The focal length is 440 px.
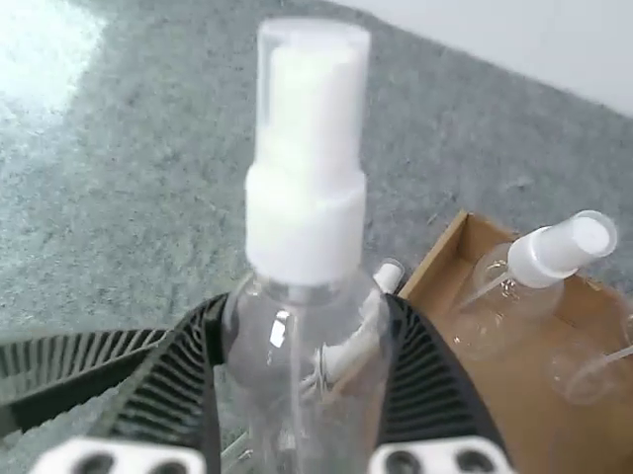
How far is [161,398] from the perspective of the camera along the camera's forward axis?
0.308 ft

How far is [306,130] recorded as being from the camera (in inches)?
3.38

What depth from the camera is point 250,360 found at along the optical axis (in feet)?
0.380

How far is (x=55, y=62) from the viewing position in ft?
1.748

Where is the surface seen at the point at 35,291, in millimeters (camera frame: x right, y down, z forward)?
(-244, 45, 376)

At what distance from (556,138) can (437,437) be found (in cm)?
47.4

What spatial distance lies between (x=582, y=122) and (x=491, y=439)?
0.496 meters

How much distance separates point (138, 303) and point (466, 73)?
43.2 cm

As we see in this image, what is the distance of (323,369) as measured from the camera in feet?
0.383

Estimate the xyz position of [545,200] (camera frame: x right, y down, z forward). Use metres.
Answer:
(0.216, -0.036, 0.439)

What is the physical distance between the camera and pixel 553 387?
0.346 meters

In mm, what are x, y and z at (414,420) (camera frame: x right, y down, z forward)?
(18, 37, 91)

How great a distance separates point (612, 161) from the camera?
46.3cm

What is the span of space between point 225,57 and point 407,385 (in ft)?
1.719

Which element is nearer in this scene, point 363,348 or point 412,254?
point 363,348

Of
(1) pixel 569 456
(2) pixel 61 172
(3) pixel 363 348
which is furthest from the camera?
(2) pixel 61 172

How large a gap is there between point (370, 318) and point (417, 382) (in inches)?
0.92

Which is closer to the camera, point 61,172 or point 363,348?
point 363,348

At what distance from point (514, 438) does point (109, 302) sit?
0.331 metres

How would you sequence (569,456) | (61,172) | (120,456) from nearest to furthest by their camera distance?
(120,456)
(569,456)
(61,172)

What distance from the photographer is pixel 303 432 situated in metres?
0.122

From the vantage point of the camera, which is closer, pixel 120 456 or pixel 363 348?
pixel 120 456

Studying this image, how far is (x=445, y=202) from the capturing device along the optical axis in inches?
17.19
